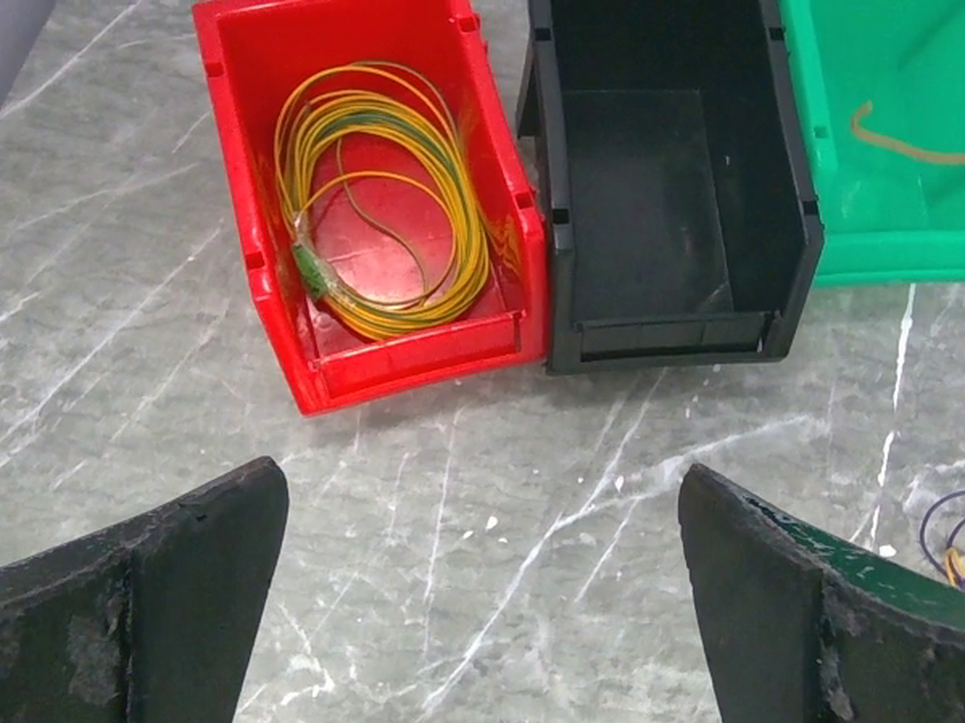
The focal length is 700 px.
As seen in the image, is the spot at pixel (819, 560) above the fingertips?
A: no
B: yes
A
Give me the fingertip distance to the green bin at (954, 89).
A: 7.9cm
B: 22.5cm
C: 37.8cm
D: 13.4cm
C
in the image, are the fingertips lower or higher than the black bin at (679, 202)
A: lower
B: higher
A
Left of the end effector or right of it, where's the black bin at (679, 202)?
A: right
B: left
A
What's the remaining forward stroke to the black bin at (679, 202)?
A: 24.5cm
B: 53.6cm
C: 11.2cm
A
